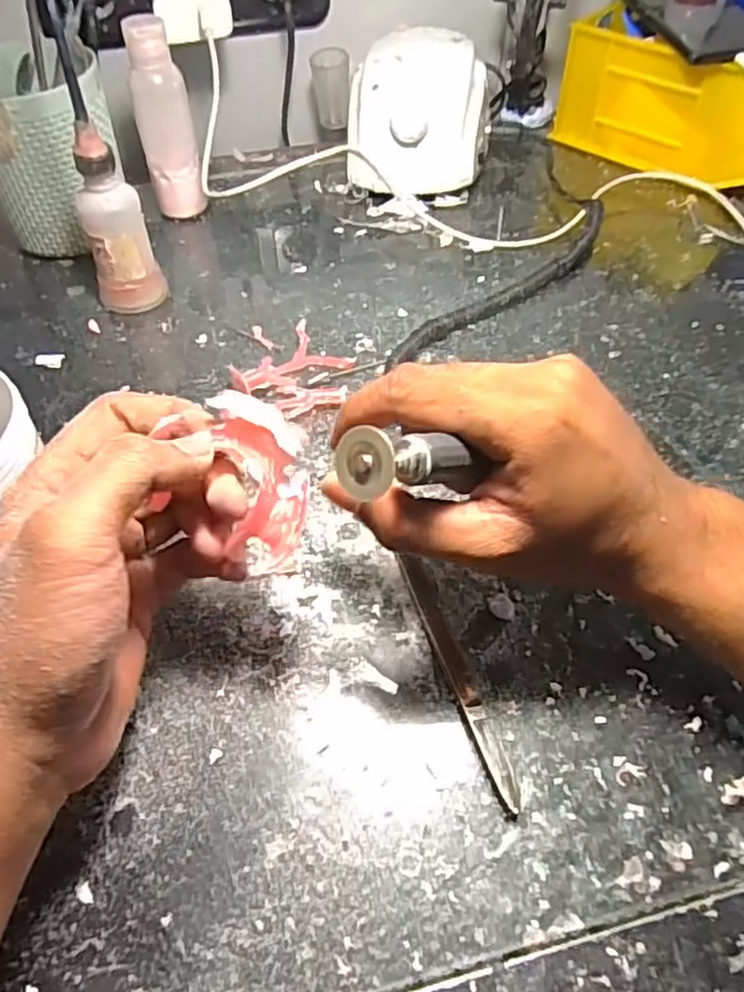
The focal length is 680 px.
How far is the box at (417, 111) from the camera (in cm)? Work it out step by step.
Opposite edges: (420, 26), (421, 197)
True size ≈ 13.5 cm
Size in pixels = sqrt((421 - 420)^2 + (197 - 26)^2) = 171 px
Distance = focal length * true size / size in pixels = 680 * 13.5 / 171 = 53.7 cm
